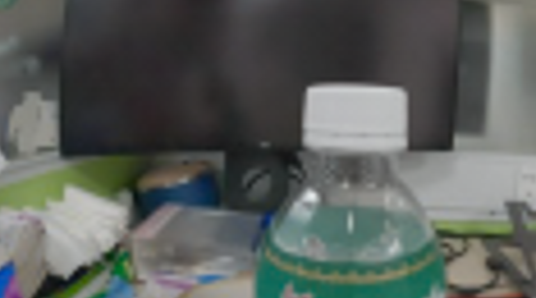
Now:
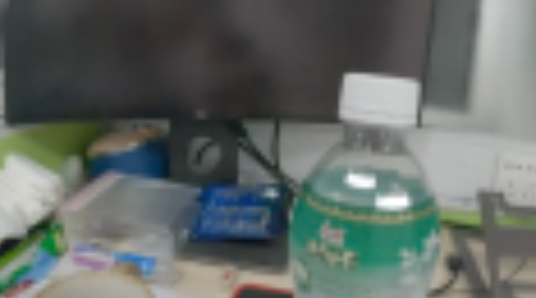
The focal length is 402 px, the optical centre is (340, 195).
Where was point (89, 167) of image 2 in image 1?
[140, 201]
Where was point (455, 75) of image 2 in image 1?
[474, 102]
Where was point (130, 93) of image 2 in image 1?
[194, 127]
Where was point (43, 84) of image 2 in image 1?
[102, 117]
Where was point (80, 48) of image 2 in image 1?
[142, 82]
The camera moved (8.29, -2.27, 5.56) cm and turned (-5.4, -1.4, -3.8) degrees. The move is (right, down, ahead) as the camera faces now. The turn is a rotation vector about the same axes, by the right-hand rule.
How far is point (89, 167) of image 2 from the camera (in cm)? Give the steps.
Match in image 1: (140, 201)
Lens distortion: too large to triangulate
Depth by eye ≈ 52.9 cm
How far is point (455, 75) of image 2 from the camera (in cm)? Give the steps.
Match in image 1: (474, 102)
Lens distortion: too large to triangulate
Depth by eye ≈ 57.6 cm
